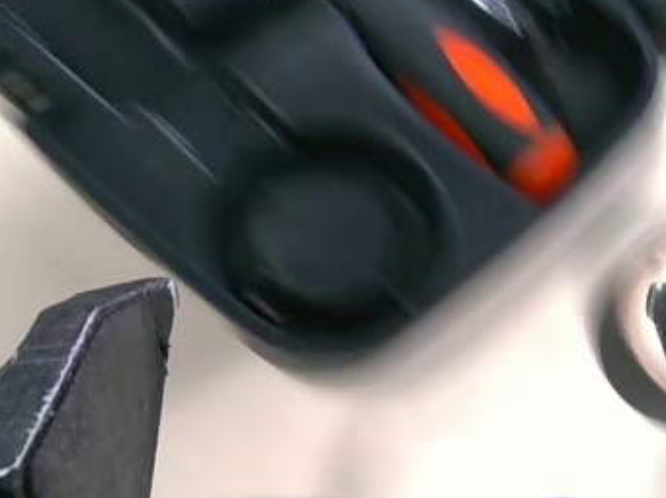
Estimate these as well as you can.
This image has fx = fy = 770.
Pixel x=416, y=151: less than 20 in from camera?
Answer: yes
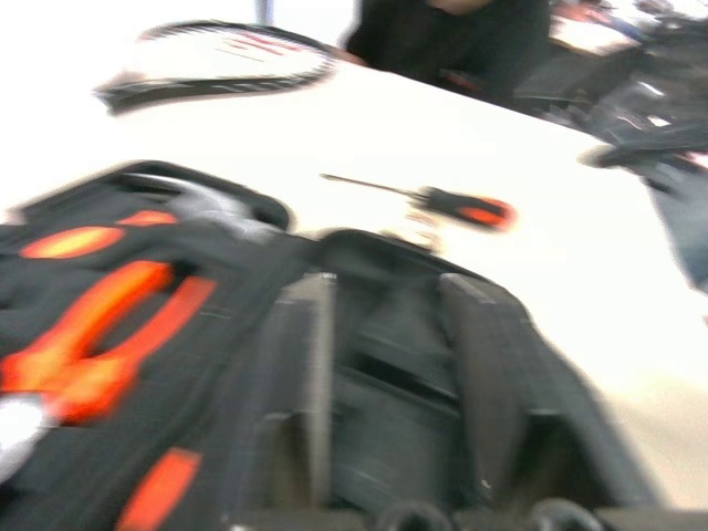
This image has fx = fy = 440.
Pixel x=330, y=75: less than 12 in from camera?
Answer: no
